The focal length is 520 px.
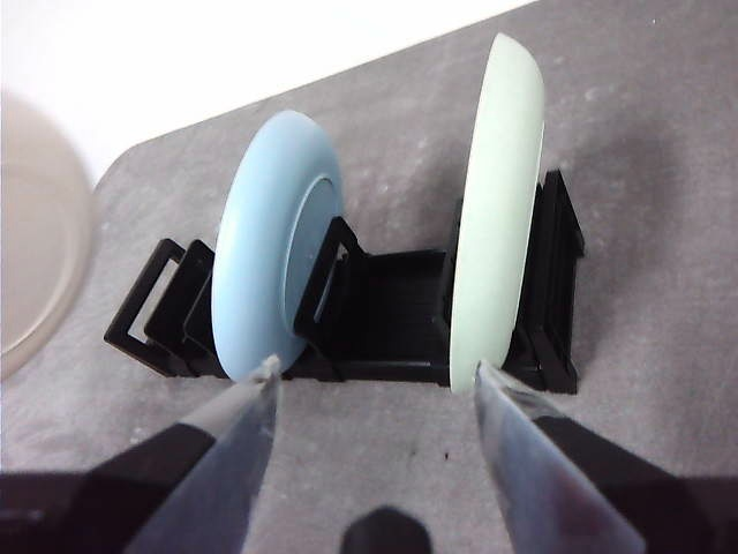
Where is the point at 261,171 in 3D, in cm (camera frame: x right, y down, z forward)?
(-6.7, -5.9, 29.7)

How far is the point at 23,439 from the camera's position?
1.901 ft

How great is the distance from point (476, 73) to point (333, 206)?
0.272 metres

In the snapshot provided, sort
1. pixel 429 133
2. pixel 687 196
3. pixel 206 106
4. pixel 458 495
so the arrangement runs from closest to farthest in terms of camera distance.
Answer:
pixel 458 495 → pixel 687 196 → pixel 429 133 → pixel 206 106

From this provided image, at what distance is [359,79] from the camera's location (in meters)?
0.694

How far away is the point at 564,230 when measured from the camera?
338 millimetres

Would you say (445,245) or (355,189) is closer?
(445,245)

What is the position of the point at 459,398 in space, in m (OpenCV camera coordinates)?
(0.056, 0.085, 0.358)

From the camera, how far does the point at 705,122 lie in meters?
0.391

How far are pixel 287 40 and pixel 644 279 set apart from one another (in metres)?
0.579

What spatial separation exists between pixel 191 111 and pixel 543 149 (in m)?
0.630

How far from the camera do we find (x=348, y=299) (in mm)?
436

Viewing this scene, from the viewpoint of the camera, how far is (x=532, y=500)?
3.81 inches

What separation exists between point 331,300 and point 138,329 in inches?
11.50

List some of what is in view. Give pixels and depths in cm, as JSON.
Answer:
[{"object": "blue plate", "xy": [270, 270], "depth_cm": 30.5}, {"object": "green plate", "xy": [496, 208], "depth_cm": 21.5}]

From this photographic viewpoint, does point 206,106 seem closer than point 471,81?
No

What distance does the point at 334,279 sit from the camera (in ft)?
1.460

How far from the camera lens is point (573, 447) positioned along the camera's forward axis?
88 millimetres
